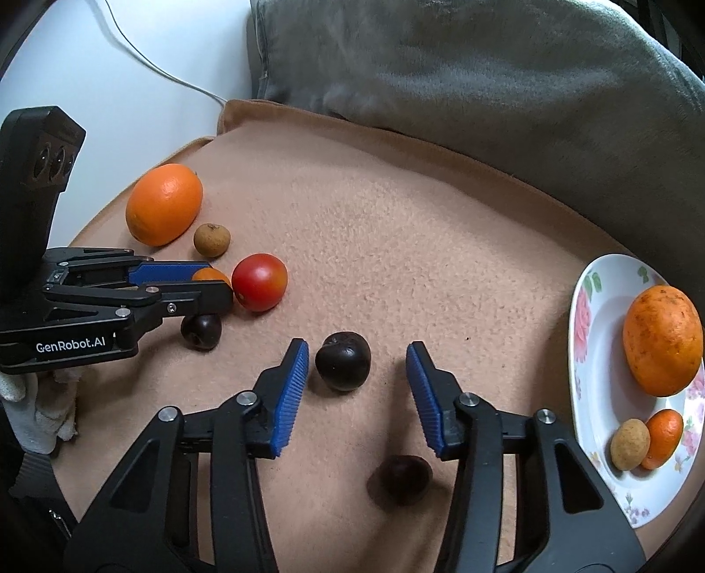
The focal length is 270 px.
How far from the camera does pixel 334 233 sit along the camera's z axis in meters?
0.18

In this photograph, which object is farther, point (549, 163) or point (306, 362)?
point (549, 163)

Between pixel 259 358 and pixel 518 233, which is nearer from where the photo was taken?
pixel 259 358

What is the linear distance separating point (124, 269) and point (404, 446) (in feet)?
0.62

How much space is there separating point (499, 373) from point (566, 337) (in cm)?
5.4

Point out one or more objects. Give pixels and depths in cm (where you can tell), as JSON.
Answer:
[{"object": "flowered plate", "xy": [590, 334]}, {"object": "small orange fruit", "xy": [662, 439]}, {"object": "grey cushion", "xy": [440, 71], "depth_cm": 15.2}]

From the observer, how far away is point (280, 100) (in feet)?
0.94

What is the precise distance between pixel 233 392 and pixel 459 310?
128 millimetres

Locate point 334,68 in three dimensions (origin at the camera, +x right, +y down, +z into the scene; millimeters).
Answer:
(-21, -219, 220)

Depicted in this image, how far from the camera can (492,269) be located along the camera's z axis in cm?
15.3

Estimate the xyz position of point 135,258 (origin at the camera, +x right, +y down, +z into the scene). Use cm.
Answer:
(-14.2, -1.3, 13.3)

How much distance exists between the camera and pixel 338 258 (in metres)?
0.17

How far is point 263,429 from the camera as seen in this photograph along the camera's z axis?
6.7cm

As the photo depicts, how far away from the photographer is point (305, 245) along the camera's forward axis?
0.17m

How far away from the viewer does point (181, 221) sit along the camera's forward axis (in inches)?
7.26

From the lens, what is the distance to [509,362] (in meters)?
0.12

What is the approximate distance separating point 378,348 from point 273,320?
59 mm

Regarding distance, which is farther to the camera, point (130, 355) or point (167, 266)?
point (167, 266)
